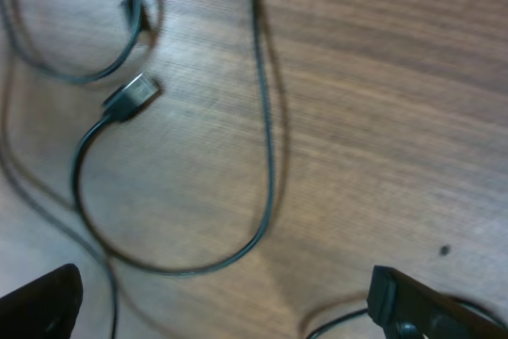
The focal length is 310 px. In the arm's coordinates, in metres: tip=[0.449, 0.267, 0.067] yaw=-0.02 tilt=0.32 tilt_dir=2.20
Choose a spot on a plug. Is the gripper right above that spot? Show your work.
Plug: at (132, 96)
Where the gripper would land: (257, 209)
Gap right in the image ≈ -0.070 m
Gap up in the image ≈ 0.061 m
Image right, in the arm's axes = (cos(yaw), sin(yaw)) = (cos(-0.02), sin(-0.02)) = (1.000, -0.020)
Image up, in the arm's axes = (-sin(yaw), cos(yaw)) = (0.020, 1.000)
Move = gap right · image right + gap up · image up = -0.070 · (1.000, -0.020) + 0.061 · (0.020, 1.000) = (-0.069, 0.062) m
Target = tip + move = (0.449, 0.267) + (-0.069, 0.062) = (0.380, 0.329) m
Distance to move = √((-0.069)² + 0.062²) = 0.093 m
Lined up (within 0.02 m)? 0.093 ≥ 0.02, so no
